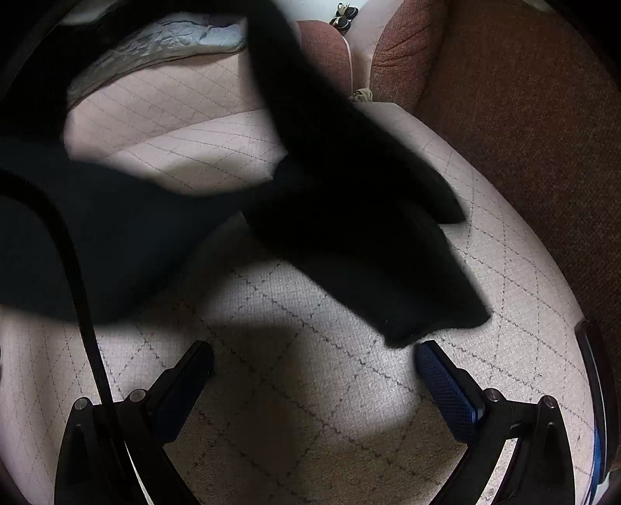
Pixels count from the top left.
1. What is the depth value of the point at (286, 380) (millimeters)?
103 mm.
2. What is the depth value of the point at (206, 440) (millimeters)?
84 mm.
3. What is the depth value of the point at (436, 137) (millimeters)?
288 mm.
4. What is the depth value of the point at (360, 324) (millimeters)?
119 mm.
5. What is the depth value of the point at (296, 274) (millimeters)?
138 mm.
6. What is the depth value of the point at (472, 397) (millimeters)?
61 mm.
